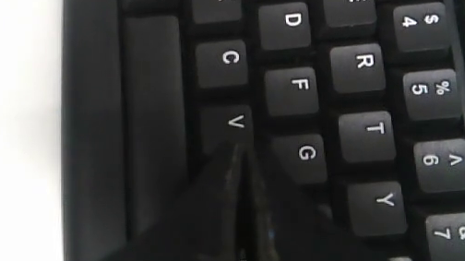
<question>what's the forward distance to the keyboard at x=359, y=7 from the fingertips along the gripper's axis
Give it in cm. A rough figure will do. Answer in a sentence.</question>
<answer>Along the gripper's pointing direction, the keyboard at x=359, y=7 lies ahead of the fingertips by 3 centimeters.</answer>
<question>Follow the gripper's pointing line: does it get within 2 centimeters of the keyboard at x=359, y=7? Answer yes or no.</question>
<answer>no</answer>
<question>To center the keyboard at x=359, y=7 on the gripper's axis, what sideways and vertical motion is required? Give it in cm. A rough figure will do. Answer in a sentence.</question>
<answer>The alignment correction needed for the keyboard at x=359, y=7 in the gripper's own frame is 3 centimeters to the right and 5 centimeters up.</answer>
